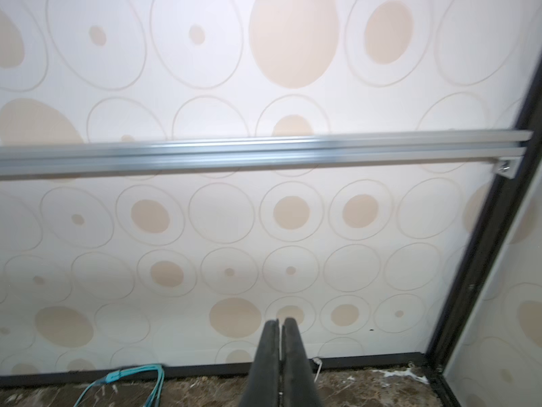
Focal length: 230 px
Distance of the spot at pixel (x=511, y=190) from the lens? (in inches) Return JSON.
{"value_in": 12.2}
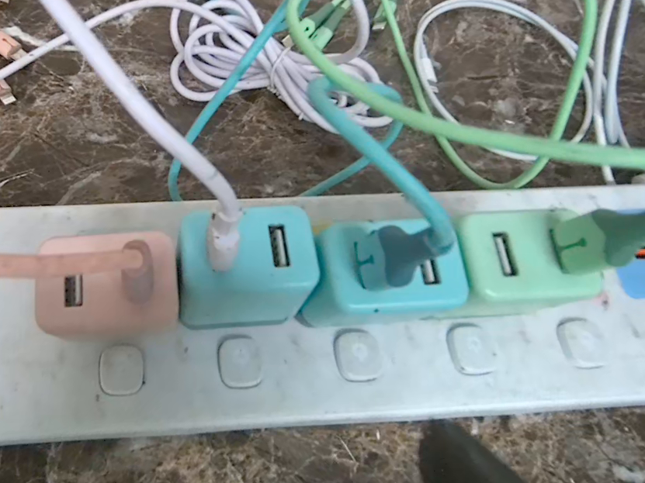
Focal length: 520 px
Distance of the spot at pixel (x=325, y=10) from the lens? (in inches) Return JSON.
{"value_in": 11.3}
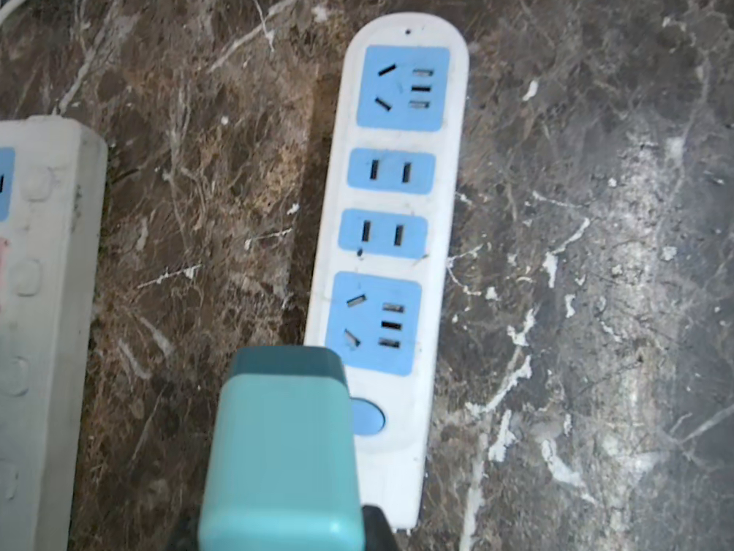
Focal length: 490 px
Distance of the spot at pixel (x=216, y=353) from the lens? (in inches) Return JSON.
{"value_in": 8.8}
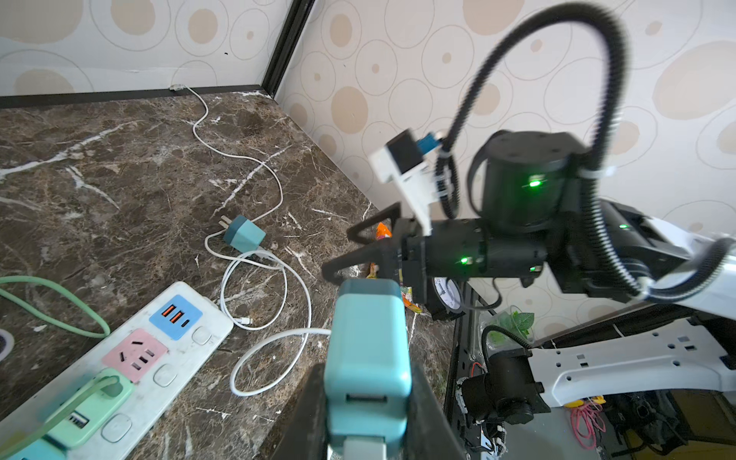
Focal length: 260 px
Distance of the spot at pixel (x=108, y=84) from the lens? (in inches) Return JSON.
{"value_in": 16.0}
